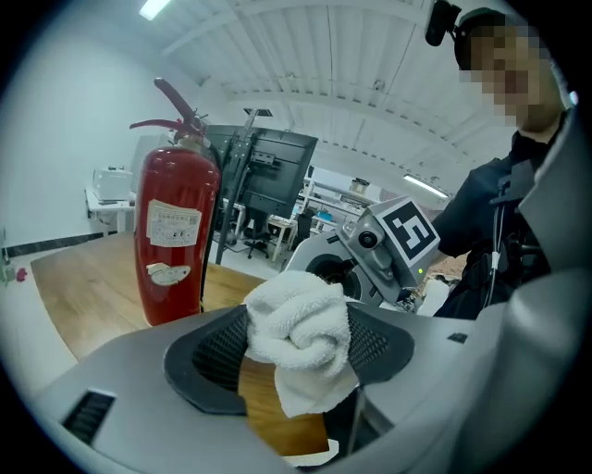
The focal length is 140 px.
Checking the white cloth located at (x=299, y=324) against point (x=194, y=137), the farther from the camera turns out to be point (x=194, y=137).
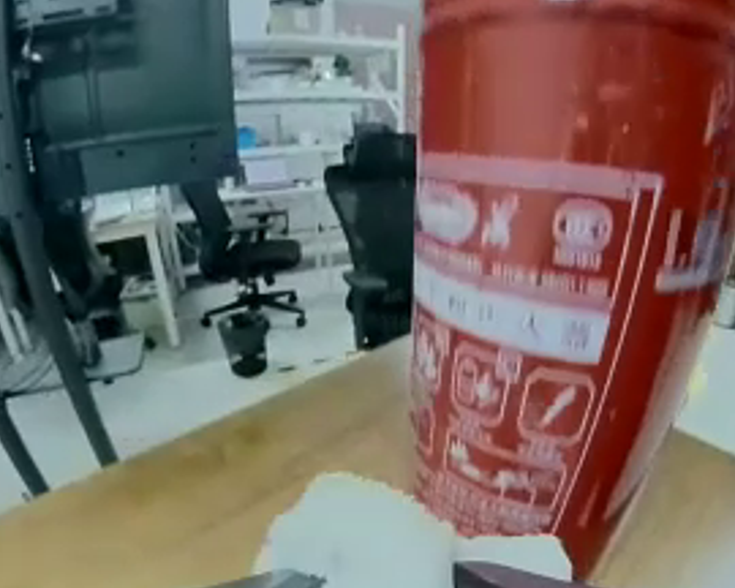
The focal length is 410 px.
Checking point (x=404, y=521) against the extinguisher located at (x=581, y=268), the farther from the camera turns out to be the extinguisher located at (x=581, y=268).
